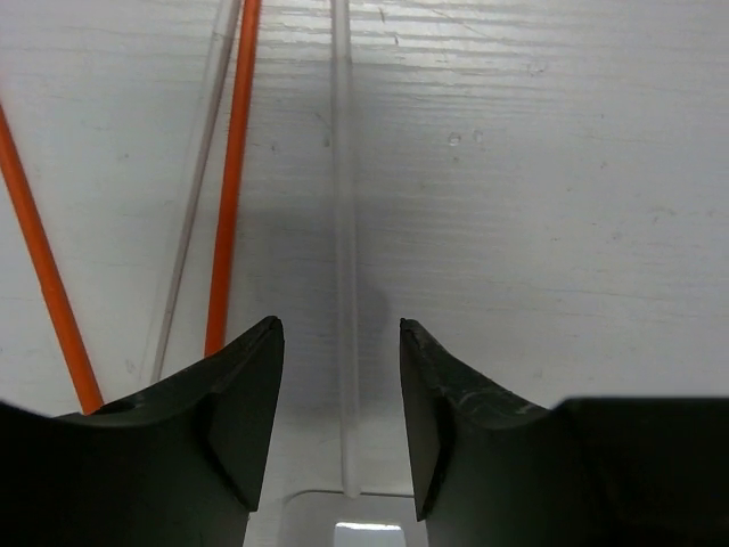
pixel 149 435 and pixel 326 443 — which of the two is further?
pixel 326 443

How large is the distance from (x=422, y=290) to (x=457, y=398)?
90 millimetres

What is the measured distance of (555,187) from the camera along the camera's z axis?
0.154 m

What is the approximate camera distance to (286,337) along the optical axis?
0.579ft

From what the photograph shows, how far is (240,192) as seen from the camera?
0.153 m

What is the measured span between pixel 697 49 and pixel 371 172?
0.107 m

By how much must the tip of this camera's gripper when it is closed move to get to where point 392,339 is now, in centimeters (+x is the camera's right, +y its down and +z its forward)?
(2.0, 0.8, 2.8)

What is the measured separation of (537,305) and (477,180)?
0.184ft

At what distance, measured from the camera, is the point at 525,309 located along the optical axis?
0.568 ft

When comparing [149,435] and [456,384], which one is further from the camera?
[456,384]

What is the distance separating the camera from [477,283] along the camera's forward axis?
6.62 inches

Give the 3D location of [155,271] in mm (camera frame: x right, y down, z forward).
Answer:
(-74, -2, 164)

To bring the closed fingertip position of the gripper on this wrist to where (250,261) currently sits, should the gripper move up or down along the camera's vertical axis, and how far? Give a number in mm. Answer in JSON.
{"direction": "up", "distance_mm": 23}

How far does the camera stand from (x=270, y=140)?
0.146 m

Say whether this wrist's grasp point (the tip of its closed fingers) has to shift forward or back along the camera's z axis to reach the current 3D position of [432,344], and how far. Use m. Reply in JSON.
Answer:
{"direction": "back", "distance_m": 0.034}

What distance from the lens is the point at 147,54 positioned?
135mm

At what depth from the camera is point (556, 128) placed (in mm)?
146

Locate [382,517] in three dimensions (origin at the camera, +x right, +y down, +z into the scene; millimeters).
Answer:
(12, 111, 206)

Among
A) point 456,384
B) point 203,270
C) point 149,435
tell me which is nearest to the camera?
point 149,435

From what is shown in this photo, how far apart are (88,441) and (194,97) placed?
0.122m

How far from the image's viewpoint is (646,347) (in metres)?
0.181

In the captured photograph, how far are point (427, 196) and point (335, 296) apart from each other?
50 millimetres

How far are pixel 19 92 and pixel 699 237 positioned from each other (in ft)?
0.777

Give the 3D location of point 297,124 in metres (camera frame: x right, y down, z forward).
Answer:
(-0.019, -0.049, 0.144)

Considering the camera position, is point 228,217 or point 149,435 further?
point 228,217

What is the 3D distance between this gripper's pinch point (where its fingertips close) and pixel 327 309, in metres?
0.024

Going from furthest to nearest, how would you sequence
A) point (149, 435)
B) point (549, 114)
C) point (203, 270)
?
1. point (203, 270)
2. point (549, 114)
3. point (149, 435)
